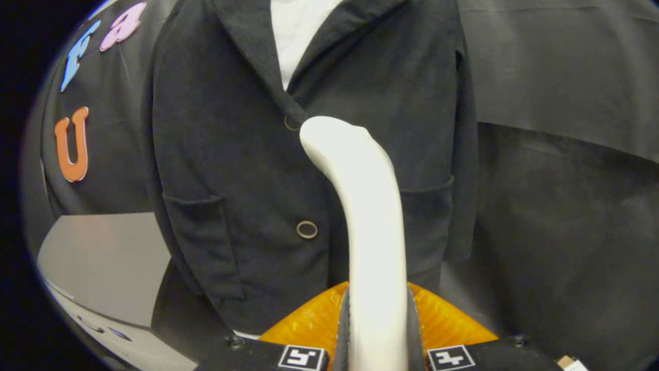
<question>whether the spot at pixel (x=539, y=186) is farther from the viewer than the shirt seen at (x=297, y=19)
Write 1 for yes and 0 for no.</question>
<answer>1</answer>
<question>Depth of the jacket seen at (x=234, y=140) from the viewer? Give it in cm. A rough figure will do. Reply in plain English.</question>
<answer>The jacket seen at (x=234, y=140) has a depth from the camera of 22 centimeters.</answer>
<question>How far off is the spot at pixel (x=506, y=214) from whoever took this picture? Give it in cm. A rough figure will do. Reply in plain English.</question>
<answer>The distance between the lens and the spot at pixel (x=506, y=214) is 47 centimeters.</answer>
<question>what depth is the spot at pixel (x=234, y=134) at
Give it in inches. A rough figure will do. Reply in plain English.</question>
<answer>From where the picture was taken, the spot at pixel (x=234, y=134) is about 8 inches away.</answer>
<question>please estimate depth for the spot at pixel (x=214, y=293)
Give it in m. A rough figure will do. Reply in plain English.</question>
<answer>The distance between the lens and the spot at pixel (x=214, y=293) is 0.25 meters.</answer>
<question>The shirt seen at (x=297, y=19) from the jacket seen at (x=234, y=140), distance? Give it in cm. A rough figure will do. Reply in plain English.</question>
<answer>From the shirt seen at (x=297, y=19) to the jacket seen at (x=234, y=140) it is 16 centimeters.</answer>
